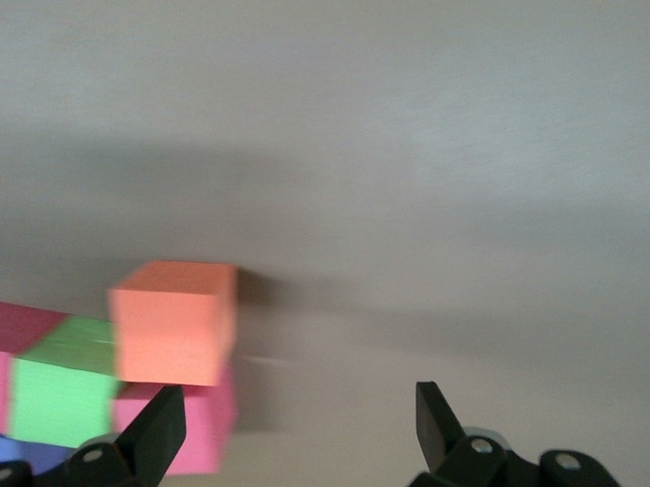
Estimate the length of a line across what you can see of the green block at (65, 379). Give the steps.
Actual size ≈ 8.6 cm
Opposite edges: (62, 445), (69, 317)
Size in pixels = √((69 − 62)² + (445 − 317)²) = 128 px
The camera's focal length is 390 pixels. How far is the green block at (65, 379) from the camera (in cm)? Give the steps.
Distance from the camera = focal length × actual size ÷ size in pixels = 390 × 8.6 ÷ 128 = 26.2 cm
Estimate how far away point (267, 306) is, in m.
0.297
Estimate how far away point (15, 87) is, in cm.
25.5
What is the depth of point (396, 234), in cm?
28.6
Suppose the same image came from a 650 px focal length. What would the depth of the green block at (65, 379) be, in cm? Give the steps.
Distance from the camera = focal length × actual size ÷ size in pixels = 650 × 8.6 ÷ 128 = 43.7 cm
